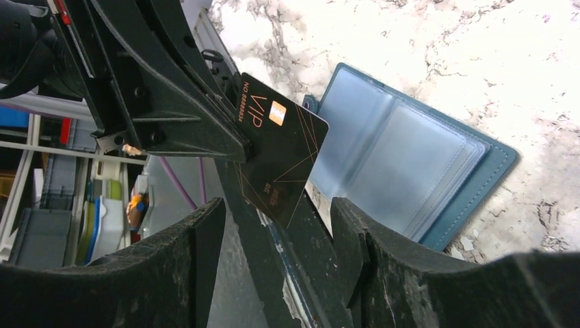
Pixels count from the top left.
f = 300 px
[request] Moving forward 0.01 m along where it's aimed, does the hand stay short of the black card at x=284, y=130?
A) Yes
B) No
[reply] A
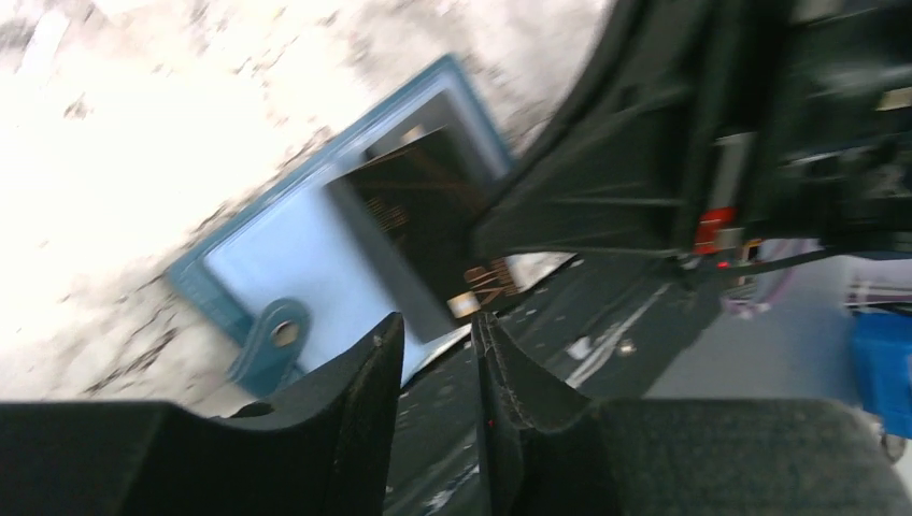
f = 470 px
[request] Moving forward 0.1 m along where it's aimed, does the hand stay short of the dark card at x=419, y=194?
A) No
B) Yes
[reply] A
